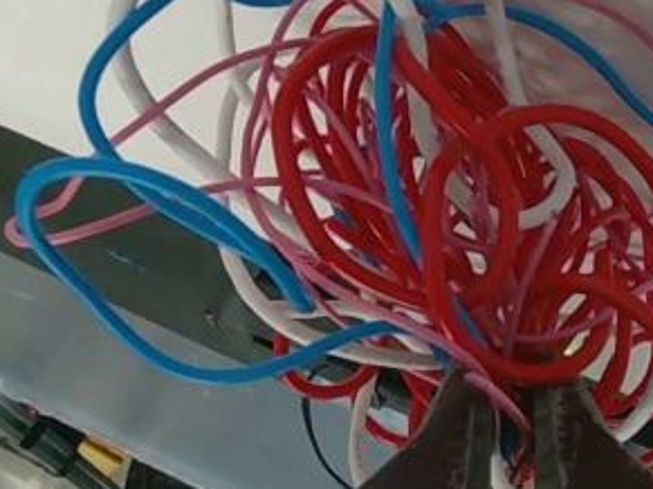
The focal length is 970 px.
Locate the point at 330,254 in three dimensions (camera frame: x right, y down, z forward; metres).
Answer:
(0.001, 0.001, 0.140)

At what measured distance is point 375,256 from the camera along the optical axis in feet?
0.463

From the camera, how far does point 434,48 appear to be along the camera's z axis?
0.143 m

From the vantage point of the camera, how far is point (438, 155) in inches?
5.13

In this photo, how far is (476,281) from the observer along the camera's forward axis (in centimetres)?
12.9

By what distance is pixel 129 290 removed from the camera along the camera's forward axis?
40.0 cm

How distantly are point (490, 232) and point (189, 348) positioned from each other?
300 mm

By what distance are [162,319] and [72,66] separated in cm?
16.4

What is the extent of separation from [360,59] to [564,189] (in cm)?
3.5

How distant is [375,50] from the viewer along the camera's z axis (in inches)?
5.25

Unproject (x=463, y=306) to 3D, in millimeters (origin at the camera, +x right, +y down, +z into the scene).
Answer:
(18, 8, 128)

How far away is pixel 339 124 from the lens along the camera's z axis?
140 mm

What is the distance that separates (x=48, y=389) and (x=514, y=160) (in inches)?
26.26

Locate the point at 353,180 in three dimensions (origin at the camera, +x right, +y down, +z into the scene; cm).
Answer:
(0.4, -0.9, 14.2)

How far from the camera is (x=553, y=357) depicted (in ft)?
0.423

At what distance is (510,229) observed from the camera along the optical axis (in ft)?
0.417

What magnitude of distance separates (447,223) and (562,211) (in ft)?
0.058

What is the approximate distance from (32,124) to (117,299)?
11.5 centimetres
